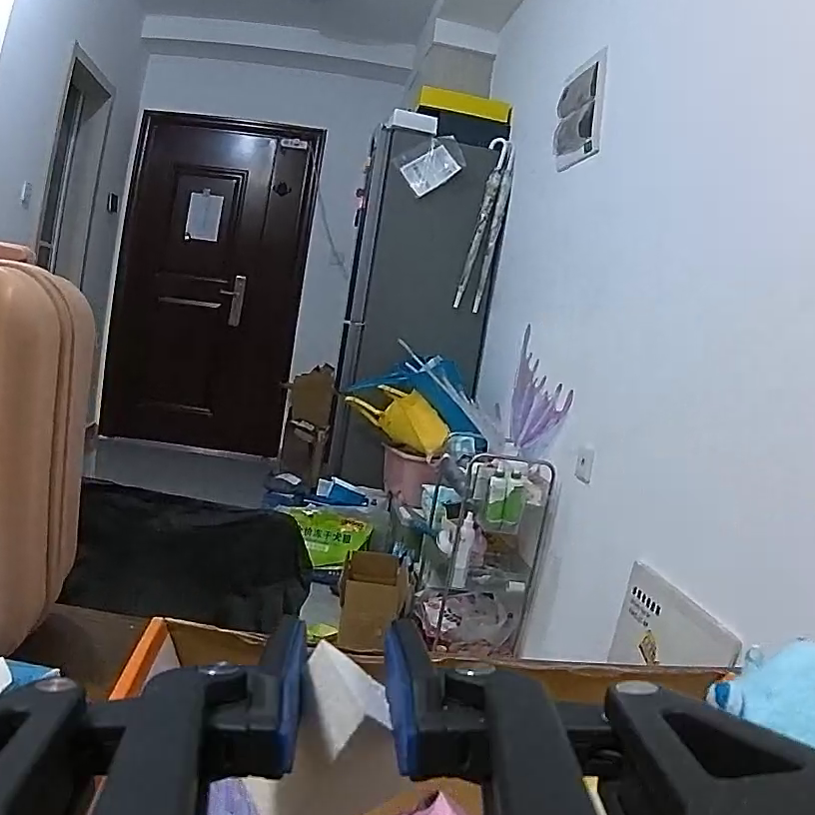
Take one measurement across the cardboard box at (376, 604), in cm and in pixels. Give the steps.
Physical size ≈ 18.8 cm
Edge pixels: (340, 600), (407, 609)
Apparent size = √((407 - 340)² + (609 - 600)²) = 68 px
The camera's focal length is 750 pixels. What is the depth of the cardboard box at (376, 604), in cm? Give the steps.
Depth = focal length × physical size / apparent size = 750 × 18.8 / 68 = 207.4 cm
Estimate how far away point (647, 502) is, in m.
1.445
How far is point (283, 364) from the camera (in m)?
4.541
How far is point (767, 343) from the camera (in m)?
1.076
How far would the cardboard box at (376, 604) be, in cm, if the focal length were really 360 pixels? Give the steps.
Depth = focal length × physical size / apparent size = 360 × 18.8 / 68 = 99.5 cm
